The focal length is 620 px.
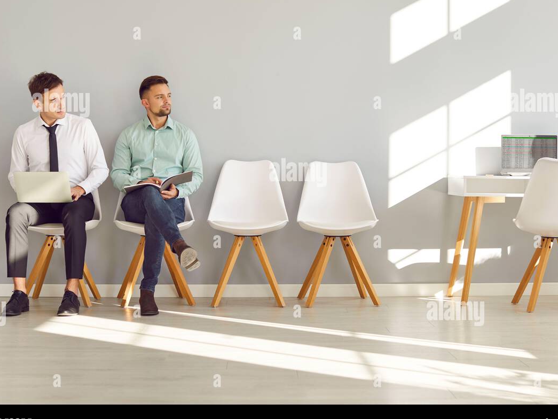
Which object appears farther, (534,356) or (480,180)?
(480,180)

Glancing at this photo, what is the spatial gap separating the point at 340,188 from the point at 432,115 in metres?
0.80

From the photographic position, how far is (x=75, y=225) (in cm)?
347

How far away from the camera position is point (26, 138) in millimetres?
3750

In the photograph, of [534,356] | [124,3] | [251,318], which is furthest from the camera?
[124,3]

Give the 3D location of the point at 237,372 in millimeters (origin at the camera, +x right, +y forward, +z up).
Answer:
(-158, 2366, -621)

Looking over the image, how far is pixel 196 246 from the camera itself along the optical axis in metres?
4.07

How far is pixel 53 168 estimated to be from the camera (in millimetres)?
3707

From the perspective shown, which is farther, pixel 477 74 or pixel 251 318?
pixel 477 74

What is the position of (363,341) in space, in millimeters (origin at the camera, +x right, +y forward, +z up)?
(394, 2873, -613)

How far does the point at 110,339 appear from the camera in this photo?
2893mm

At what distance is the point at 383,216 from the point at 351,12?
1366 mm

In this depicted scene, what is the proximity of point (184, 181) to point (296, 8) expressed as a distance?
139cm

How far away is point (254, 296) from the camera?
404 centimetres

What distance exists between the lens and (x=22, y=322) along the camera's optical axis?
10.6 feet

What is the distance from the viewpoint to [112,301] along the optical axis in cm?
387

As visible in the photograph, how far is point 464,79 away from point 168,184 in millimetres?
2073

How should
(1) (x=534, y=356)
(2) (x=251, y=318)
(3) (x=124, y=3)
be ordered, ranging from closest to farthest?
(1) (x=534, y=356), (2) (x=251, y=318), (3) (x=124, y=3)

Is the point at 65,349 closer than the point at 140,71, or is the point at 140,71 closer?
the point at 65,349

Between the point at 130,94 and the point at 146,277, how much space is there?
1.24 metres

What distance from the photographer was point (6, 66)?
398 cm

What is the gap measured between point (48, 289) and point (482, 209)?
2.85 meters

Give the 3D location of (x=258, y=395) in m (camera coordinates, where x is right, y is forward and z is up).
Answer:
(-0.07, 2.11, -0.63)
